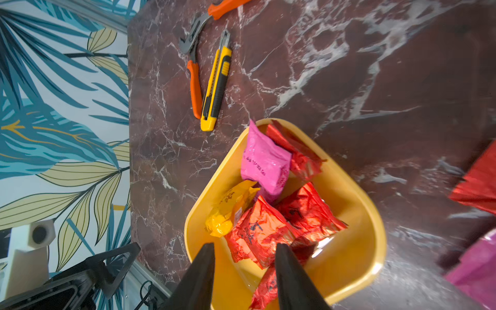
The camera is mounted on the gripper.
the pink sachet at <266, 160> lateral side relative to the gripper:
right
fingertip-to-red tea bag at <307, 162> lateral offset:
right by 2 in
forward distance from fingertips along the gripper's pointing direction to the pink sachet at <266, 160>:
3 in
